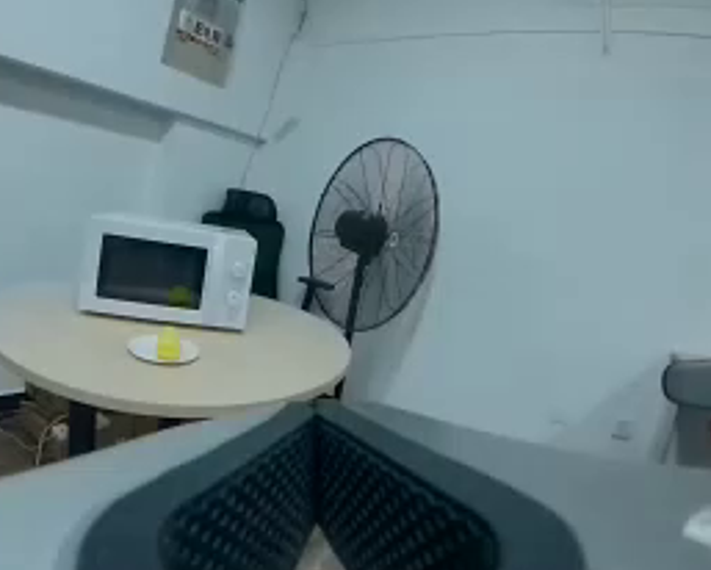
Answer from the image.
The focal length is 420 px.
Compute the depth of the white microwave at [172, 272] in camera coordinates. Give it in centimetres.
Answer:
It's about 100.0 cm away.
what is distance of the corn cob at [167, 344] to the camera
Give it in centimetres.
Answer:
I'd say 83.3 cm.
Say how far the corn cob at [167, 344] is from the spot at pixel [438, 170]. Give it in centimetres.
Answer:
About 158.2 cm, straight-line.
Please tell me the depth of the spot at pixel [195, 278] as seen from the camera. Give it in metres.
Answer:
Close to 1.023 m.
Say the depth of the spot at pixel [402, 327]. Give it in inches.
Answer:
About 84.6 in.
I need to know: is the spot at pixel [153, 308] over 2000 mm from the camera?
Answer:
no
